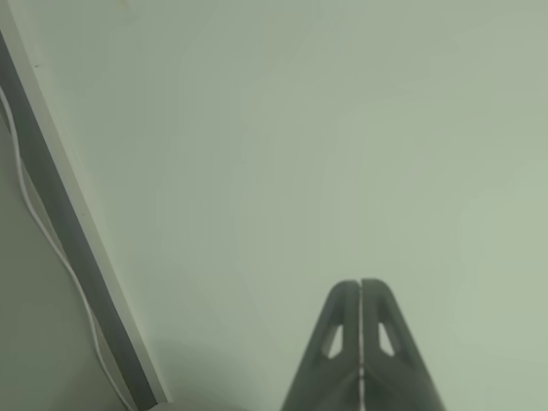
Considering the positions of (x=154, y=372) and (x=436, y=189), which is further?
(x=154, y=372)

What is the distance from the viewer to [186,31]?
0.65 meters

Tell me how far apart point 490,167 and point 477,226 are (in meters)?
0.09

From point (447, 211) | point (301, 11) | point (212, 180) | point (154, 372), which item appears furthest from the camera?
point (154, 372)

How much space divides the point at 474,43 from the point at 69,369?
76.9cm

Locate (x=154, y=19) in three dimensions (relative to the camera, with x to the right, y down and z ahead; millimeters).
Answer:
(-141, -228, 648)

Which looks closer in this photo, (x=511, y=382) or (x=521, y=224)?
(x=521, y=224)

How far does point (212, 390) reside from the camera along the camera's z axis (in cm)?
93.2

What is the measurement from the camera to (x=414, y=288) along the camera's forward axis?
2.391 feet

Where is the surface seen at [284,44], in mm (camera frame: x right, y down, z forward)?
(17, -198, 622)

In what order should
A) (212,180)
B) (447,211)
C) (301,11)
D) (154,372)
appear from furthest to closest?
(154,372), (212,180), (447,211), (301,11)

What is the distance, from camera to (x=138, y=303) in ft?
2.85

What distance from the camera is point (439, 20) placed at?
56.3cm

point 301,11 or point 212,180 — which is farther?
point 212,180

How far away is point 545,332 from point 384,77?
0.49m

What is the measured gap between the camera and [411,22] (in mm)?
572

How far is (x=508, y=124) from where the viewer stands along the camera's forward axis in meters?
0.59

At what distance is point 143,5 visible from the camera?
645 millimetres

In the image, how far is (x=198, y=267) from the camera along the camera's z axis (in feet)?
2.64

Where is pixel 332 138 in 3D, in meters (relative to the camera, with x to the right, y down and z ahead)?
(0.081, -0.091, 0.657)

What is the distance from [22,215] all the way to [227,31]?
0.40 m

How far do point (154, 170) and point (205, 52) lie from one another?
7.52 inches

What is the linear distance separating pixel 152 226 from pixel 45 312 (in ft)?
0.67
